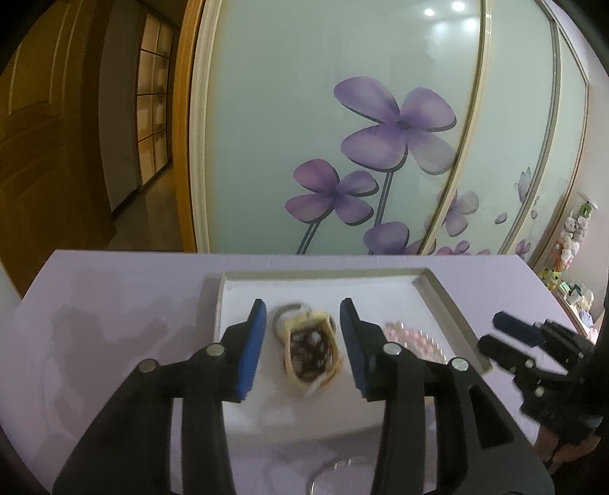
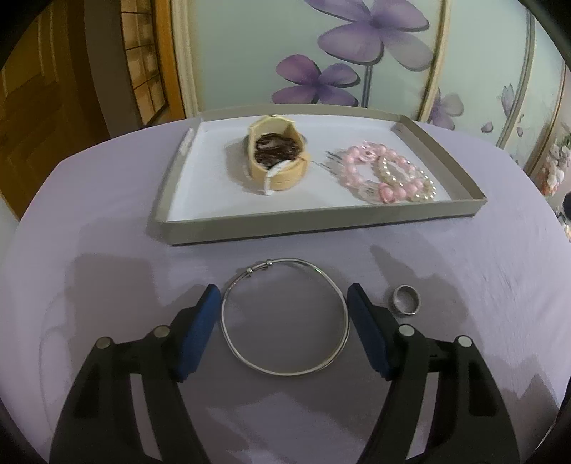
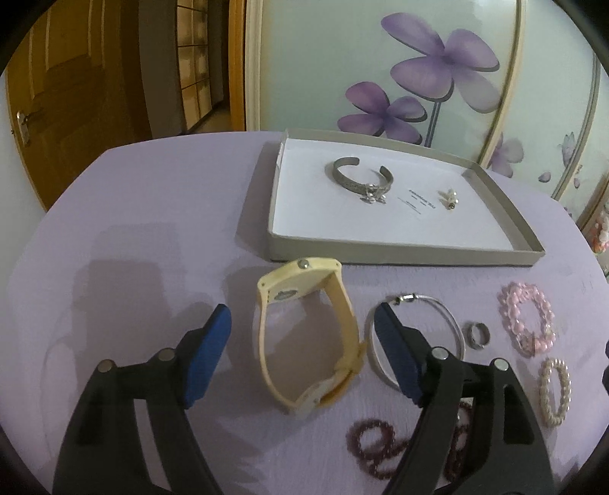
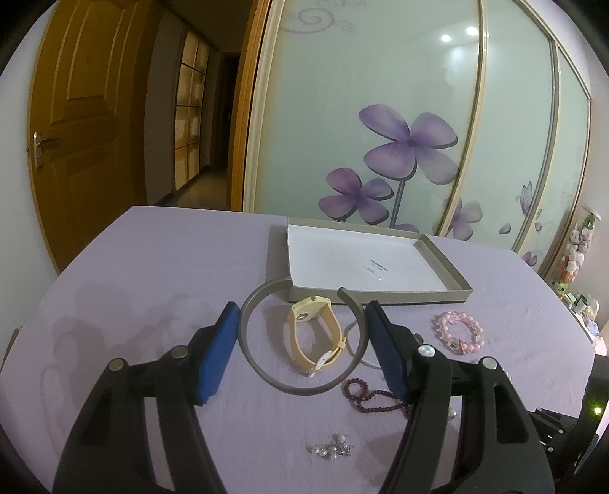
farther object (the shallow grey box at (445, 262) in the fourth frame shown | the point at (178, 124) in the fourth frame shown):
point at (178, 124) in the fourth frame shown
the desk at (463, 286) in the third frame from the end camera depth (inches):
5.0
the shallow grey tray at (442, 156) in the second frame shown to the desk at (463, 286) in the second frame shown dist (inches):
6.9
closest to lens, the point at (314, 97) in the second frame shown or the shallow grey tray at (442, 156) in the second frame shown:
shallow grey tray at (442, 156) in the second frame shown
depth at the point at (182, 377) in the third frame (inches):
2.5
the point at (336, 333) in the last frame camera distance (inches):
9.1
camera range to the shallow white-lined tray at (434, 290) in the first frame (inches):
12.2
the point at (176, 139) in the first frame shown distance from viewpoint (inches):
18.3
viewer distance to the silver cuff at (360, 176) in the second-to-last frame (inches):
9.8
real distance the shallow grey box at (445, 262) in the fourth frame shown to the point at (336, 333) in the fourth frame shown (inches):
11.4
